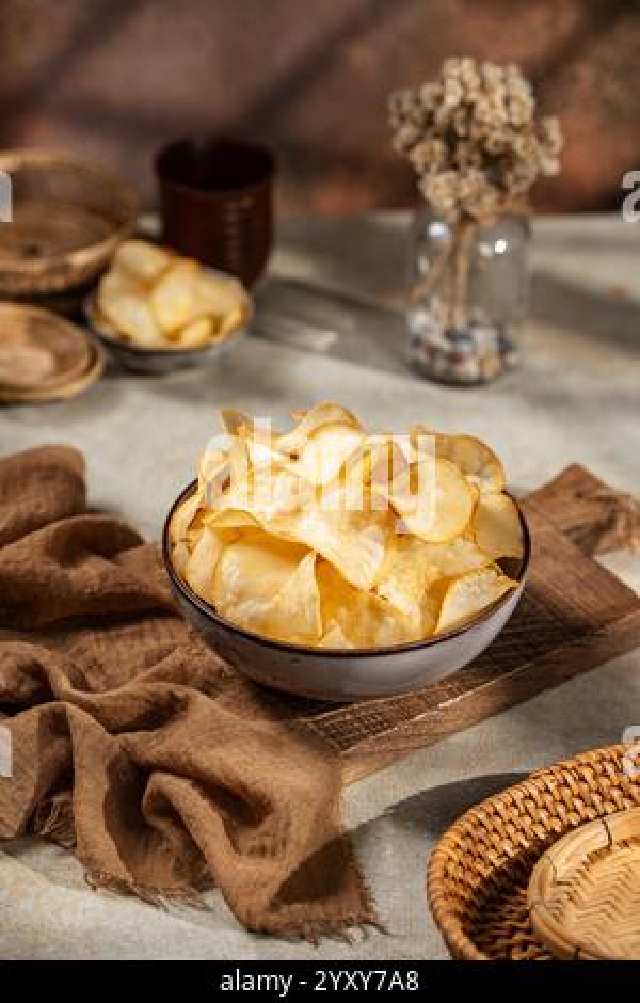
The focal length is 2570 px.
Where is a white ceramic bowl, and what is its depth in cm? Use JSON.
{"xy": [342, 662], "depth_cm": 125.4}
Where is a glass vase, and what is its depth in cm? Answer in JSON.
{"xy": [466, 295], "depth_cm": 165.2}
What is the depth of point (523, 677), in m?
1.346
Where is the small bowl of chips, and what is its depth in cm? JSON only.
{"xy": [346, 553], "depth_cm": 125.9}
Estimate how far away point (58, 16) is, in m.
1.792
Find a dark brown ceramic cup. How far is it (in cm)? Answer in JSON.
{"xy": [218, 203], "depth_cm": 169.5}
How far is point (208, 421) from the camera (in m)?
1.621
